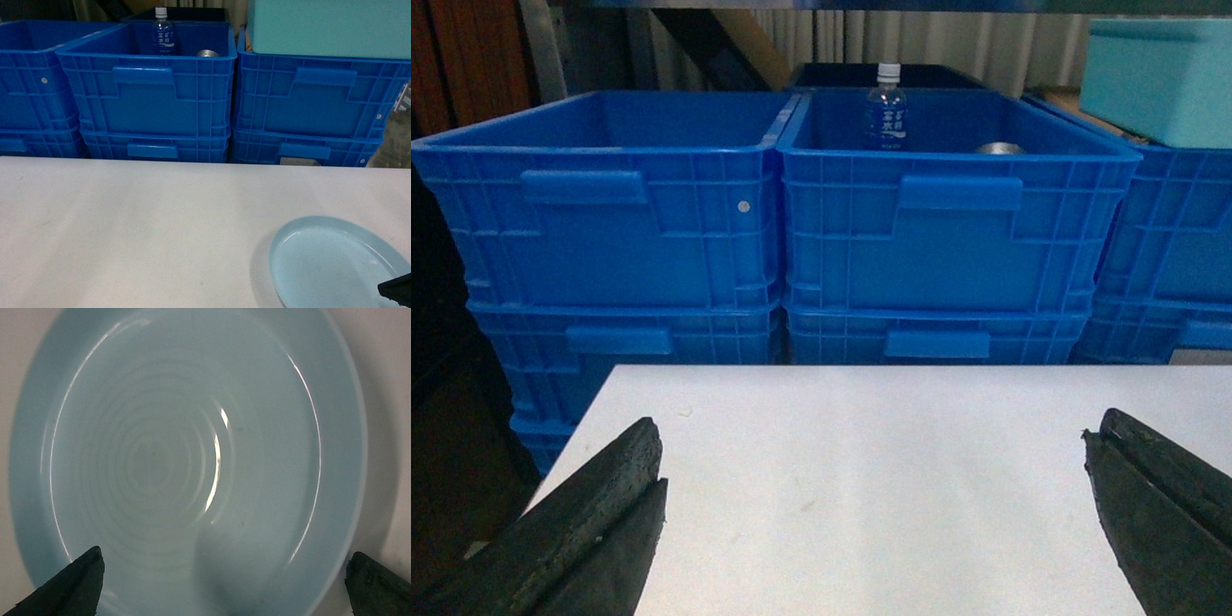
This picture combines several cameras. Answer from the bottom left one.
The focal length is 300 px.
L/R offset from the gripper to the tray seen at <180, 456> (cm): left by 1.8
forward gap from the gripper tips along the gripper's pointing direction to the tray seen at <180, 456> (cm): 4.5
